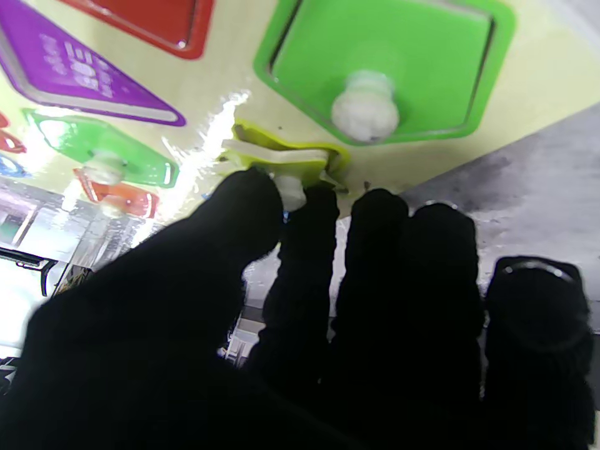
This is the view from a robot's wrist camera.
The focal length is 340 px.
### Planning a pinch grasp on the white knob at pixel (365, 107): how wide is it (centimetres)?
A grasp on the white knob at pixel (365, 107) requires a jaw opening of about 1.3cm.

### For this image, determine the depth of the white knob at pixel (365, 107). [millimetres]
The camera sees the white knob at pixel (365, 107) at a depth of 67mm.

